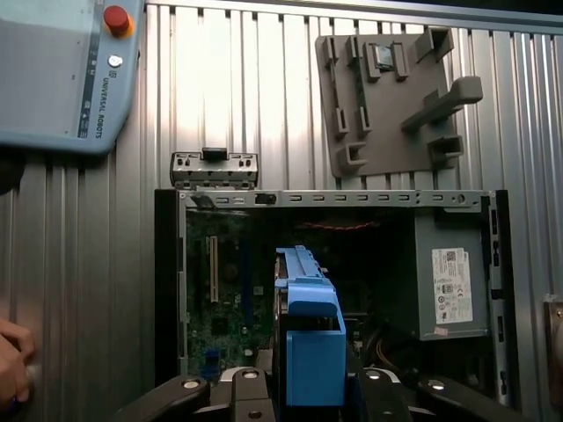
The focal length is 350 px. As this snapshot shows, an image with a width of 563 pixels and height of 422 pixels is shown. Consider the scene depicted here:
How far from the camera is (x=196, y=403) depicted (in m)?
0.10

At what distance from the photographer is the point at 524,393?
53.8 cm

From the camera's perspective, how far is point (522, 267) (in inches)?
21.70

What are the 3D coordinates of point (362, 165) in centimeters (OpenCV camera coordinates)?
(11.4, -7.0, 48.9)

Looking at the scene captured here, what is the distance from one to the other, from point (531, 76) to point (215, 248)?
1.947 ft

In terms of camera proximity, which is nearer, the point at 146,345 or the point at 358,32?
the point at 146,345

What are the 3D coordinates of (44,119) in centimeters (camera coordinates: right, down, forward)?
(-29.8, -12.2, 43.3)

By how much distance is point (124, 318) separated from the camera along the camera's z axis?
18.08 inches

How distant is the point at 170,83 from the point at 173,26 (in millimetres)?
87

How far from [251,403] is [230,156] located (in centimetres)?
30.5

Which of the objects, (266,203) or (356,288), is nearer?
(266,203)

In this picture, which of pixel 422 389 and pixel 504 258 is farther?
pixel 504 258

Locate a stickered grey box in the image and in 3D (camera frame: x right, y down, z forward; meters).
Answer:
(427, 254), at (0.152, 0.040, 0.362)

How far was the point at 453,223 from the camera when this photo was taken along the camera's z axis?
1.208 feet

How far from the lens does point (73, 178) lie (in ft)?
1.51

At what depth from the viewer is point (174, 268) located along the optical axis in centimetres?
30.8

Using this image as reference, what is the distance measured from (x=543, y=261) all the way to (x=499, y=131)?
0.22m

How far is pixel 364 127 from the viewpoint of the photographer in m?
0.50
